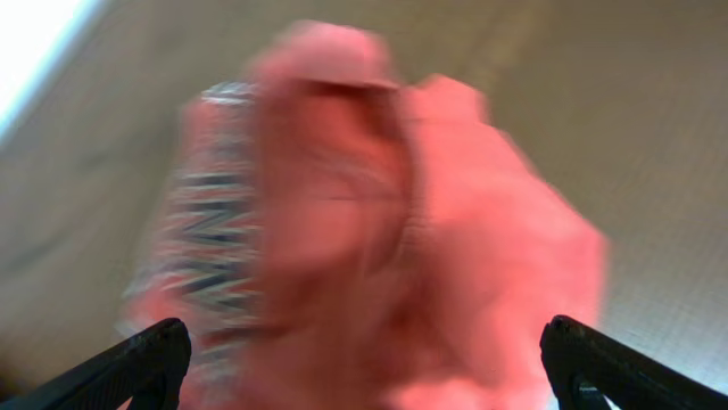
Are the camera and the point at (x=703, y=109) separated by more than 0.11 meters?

Yes.

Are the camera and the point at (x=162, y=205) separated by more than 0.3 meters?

No.

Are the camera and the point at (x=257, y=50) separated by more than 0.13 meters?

Yes.

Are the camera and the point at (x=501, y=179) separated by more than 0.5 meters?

No.

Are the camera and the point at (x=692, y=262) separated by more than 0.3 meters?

No.

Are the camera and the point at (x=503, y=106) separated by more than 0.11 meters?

Yes.

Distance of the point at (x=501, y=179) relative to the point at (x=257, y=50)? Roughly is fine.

About 0.20 meters.

